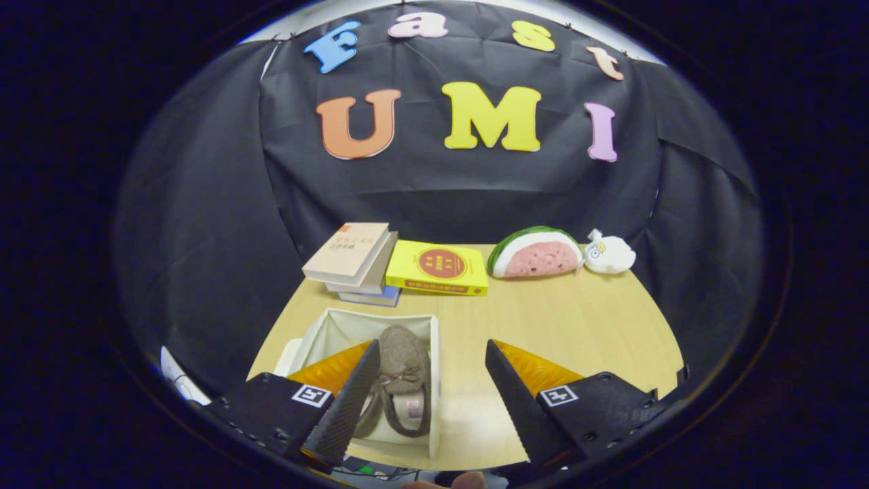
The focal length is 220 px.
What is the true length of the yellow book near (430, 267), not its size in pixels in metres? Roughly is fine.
I'd say 0.26 m.
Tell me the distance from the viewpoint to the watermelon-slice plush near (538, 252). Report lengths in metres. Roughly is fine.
That's 0.57 m.
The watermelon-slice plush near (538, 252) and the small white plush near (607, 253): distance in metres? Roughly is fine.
I'd say 0.27 m.
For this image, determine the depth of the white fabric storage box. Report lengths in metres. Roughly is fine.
0.33 m from the camera.
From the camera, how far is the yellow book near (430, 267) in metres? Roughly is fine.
Around 0.57 m.
